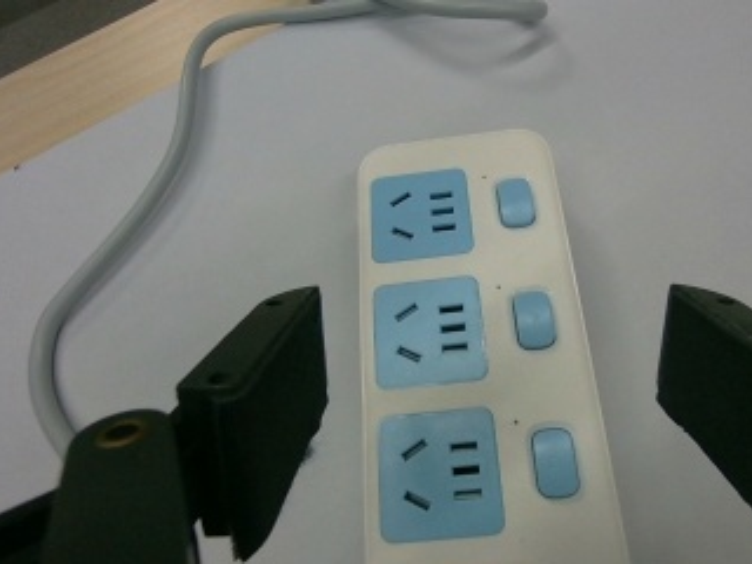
Please say which way the power strip must be moved horizontally for it to be centred in this photo.
A: left
B: right
Answer: A
is a 30 mm opening between the fingers too small for the blue switch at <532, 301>?
A: Yes
B: No
Answer: B
Relative to the power strip at <489, 489>, where is the blue switch at <532, 301> along the camera's left/right, up/down and forward/back axes?
A: 15 mm right, then 52 mm down, then 20 mm forward
B: 15 mm right, then 52 mm up, then 20 mm forward
Answer: B
